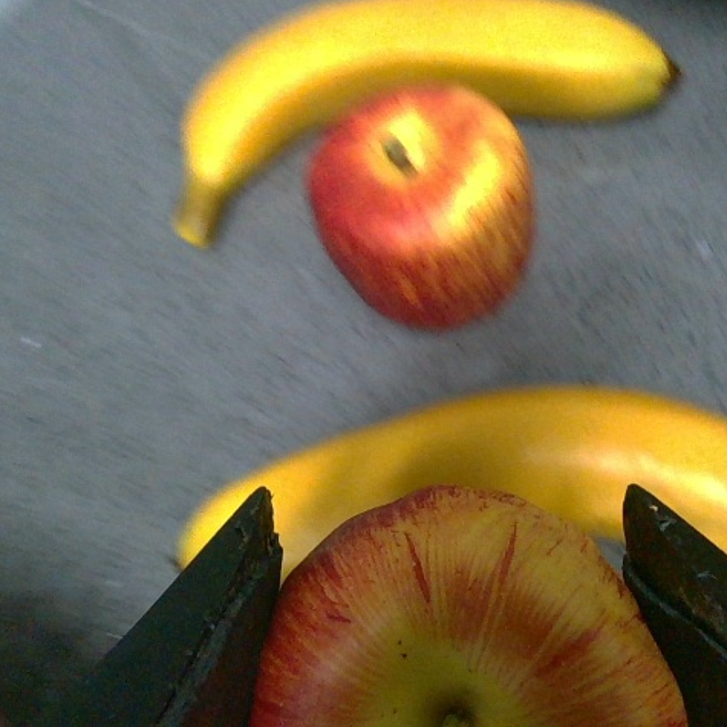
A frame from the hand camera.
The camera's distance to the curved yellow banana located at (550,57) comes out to 210 millimeters.
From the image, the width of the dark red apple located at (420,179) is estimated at 63 millimeters.
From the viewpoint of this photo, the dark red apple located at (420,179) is 166 millimeters away.
